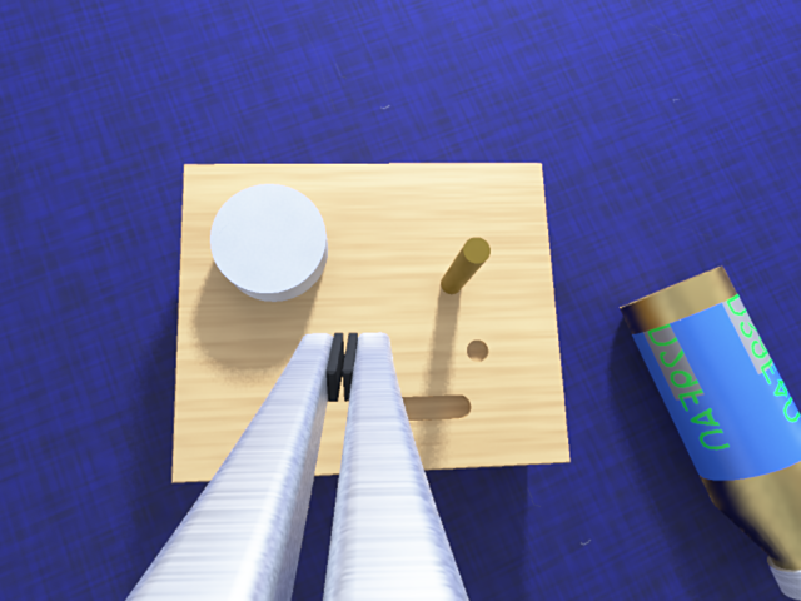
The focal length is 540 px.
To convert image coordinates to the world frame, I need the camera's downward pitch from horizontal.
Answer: 78°
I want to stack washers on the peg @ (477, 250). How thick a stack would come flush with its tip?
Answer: 5.2 cm
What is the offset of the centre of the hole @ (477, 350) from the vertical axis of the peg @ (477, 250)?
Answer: 3.1 cm
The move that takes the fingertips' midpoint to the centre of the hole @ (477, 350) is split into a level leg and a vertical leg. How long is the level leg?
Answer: 5.4 cm
